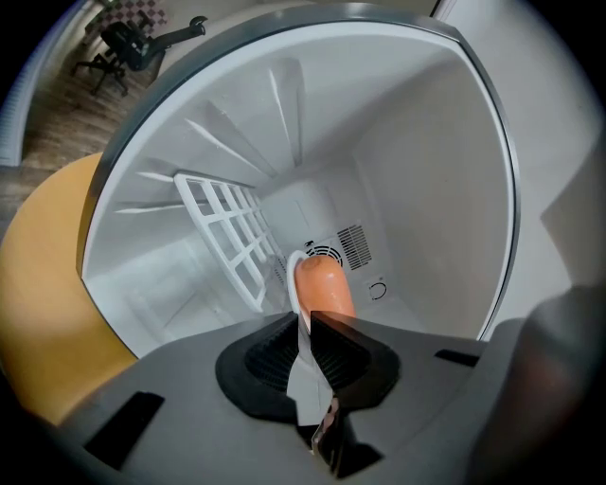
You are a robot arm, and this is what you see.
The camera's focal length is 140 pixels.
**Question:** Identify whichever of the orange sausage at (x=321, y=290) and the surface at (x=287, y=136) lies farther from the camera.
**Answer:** the orange sausage at (x=321, y=290)

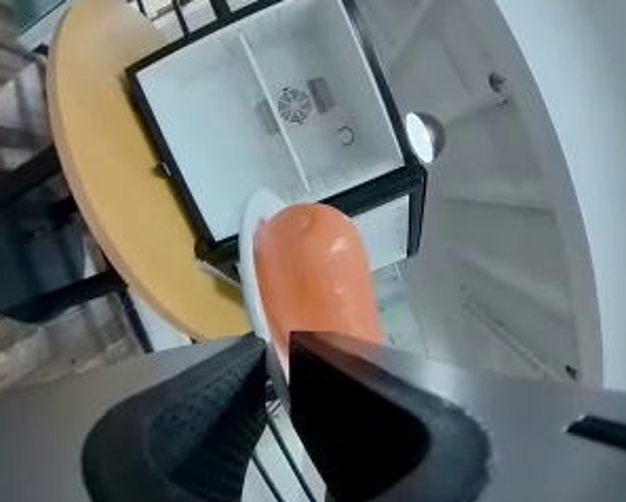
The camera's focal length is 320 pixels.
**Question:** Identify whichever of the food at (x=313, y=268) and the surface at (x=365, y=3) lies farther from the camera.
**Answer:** the surface at (x=365, y=3)

